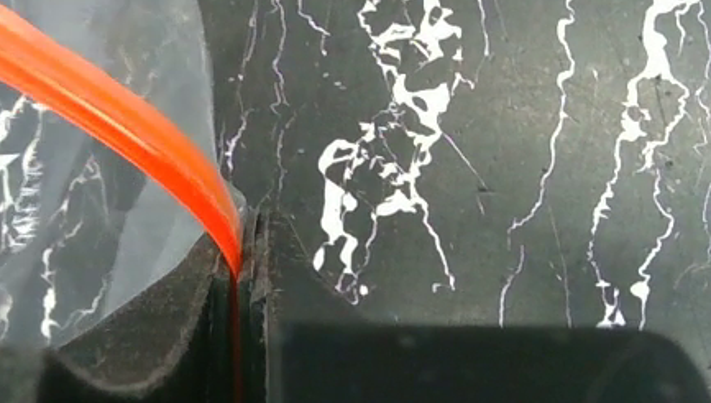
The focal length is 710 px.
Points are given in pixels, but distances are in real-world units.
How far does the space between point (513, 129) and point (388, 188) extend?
0.065 metres

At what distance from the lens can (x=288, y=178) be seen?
366 millimetres

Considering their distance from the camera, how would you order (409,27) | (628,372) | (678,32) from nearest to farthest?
(628,372) → (678,32) → (409,27)

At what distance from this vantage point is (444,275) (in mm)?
345

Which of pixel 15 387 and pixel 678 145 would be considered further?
pixel 678 145

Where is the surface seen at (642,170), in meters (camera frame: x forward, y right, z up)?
(0.321, 0.123, 0.014)

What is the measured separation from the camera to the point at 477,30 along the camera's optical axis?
0.338 m

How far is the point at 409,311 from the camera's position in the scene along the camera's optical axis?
350 millimetres

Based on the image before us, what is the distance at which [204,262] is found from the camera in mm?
116

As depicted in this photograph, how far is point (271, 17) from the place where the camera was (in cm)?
36.6

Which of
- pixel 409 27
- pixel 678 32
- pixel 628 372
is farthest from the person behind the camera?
pixel 409 27

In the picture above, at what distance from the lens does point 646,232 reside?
32.1cm

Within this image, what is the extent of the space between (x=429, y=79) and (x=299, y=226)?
0.097 meters

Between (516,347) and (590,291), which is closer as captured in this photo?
(516,347)

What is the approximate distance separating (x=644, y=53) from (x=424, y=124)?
3.95 inches

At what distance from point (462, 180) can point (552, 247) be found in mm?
50

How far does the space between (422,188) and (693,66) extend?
12.7 cm

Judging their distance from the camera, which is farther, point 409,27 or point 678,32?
point 409,27

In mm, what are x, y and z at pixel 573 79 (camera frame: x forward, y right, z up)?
(328, 97, 55)

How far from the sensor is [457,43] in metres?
0.341

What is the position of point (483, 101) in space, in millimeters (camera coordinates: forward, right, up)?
(338, 59, 47)

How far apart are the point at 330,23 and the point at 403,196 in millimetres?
95

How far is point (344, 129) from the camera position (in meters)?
0.357
